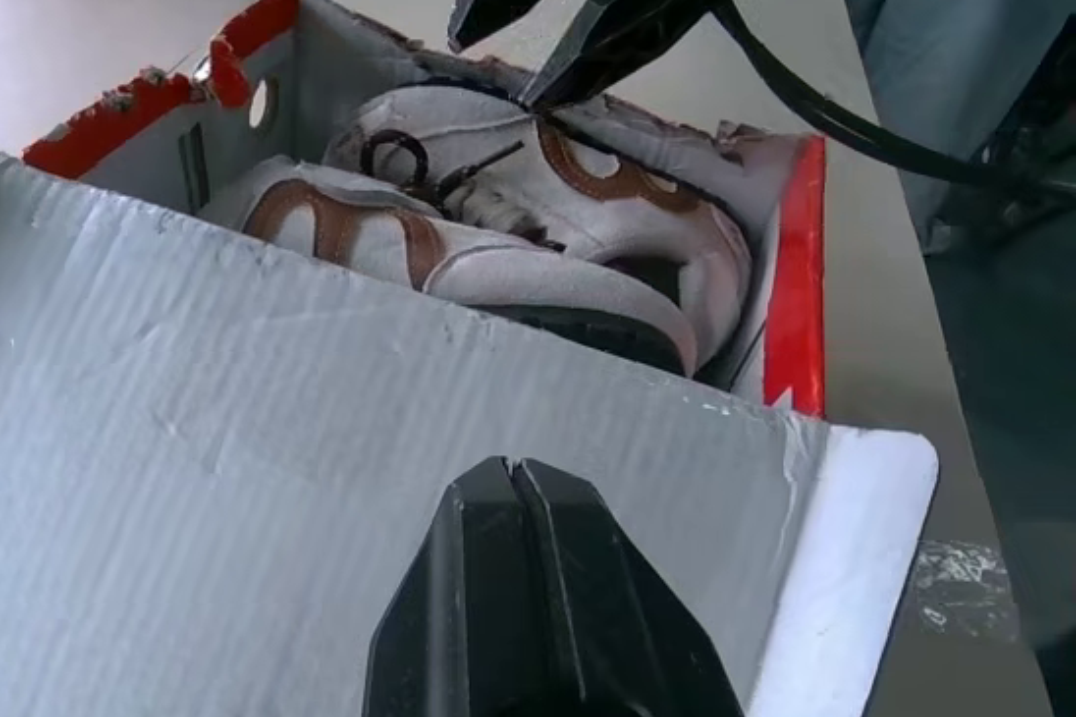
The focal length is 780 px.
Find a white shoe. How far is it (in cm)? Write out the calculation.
Location: (344, 219)
Endpoints: (236, 182), (694, 335)
Size in pixels = √((694 − 236)² + (335 − 182)²) = 483 px
True size ≈ 12.6 cm
Distance = focal length × true size / size in pixels = 780 × 12.6 / 483 = 20.3 cm
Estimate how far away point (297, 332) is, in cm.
14.4
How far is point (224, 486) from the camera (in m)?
0.14
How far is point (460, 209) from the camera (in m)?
0.21
